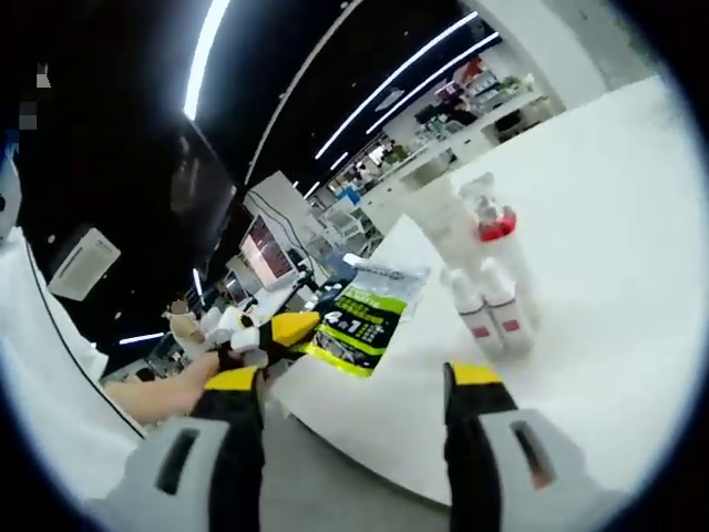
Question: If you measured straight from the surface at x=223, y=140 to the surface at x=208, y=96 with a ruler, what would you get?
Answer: Around 0.99 m, point to point.

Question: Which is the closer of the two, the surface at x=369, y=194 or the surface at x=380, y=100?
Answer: The nearer one is the surface at x=369, y=194.

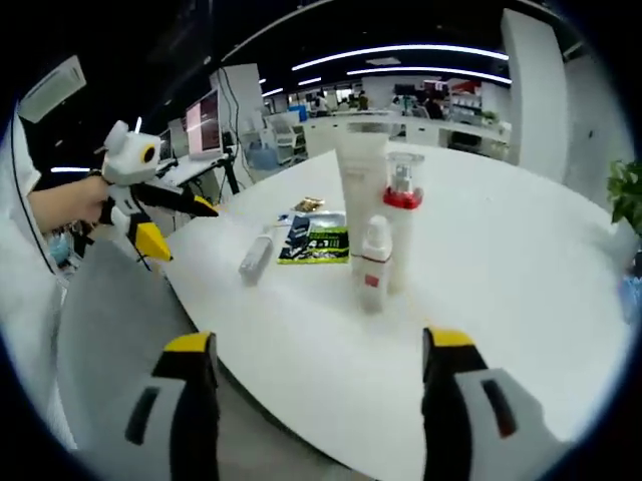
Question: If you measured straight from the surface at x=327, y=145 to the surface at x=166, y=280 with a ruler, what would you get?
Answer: Around 2.77 m, point to point.

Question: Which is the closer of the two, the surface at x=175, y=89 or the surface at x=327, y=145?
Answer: The nearer one is the surface at x=175, y=89.

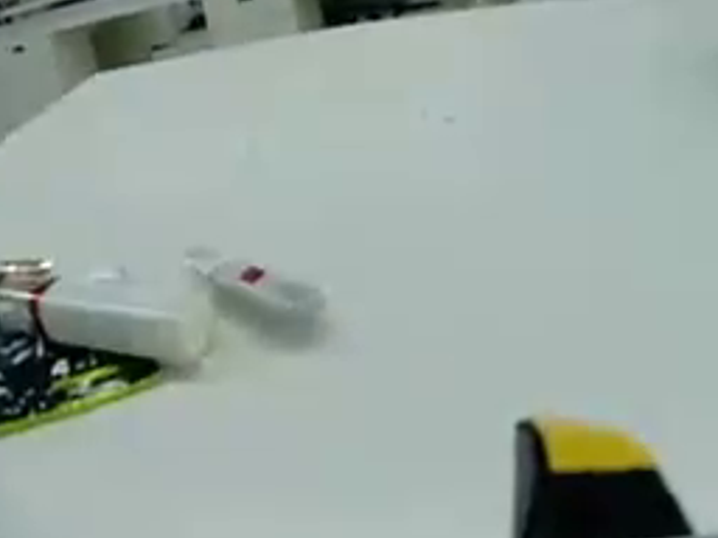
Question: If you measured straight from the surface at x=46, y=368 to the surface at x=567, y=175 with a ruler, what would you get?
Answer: Around 0.44 m, point to point.

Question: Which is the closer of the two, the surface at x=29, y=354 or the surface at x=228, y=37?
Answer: The nearer one is the surface at x=29, y=354.

